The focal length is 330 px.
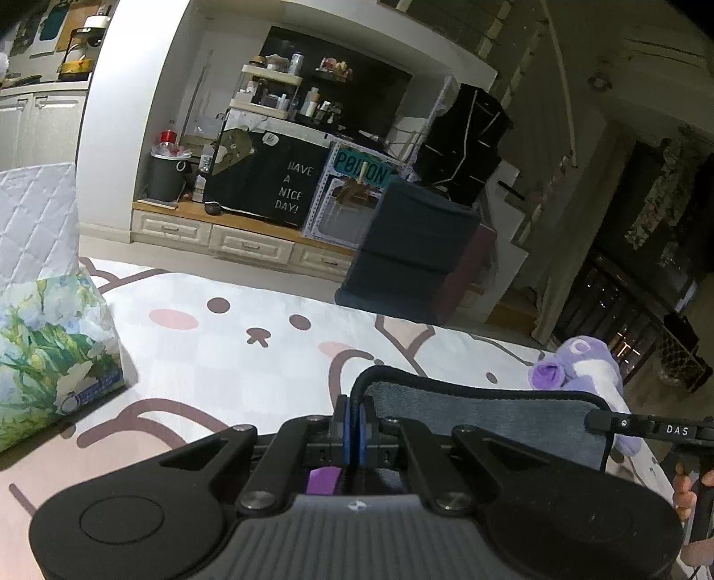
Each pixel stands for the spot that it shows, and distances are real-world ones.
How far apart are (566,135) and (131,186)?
8.983ft

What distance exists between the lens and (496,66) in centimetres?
134.3

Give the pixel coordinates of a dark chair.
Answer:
(415, 250)

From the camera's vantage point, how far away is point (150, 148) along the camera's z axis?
138.9cm

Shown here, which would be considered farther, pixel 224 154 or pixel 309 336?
pixel 224 154

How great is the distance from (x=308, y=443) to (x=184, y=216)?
1859 millimetres

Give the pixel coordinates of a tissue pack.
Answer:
[49,352]

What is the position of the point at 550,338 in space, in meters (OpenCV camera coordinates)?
(1.800, 0.118, 2.709)

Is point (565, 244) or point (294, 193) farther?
point (565, 244)

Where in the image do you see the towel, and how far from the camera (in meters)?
[487,415], 0.205 meters

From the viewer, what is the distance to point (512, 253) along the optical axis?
217.6cm

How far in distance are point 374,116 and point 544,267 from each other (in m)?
2.088

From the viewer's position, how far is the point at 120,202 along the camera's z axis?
1418 millimetres

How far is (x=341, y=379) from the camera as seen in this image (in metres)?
0.305

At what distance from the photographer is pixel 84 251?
1.342m

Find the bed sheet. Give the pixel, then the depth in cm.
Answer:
(250,352), 28.7 cm

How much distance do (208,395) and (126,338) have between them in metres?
0.094

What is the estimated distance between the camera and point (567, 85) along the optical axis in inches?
54.82

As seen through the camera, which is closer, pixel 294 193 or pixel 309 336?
pixel 309 336

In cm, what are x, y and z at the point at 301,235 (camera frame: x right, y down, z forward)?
(-30.8, -51.8, 185.3)

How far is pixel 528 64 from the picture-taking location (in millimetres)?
1330
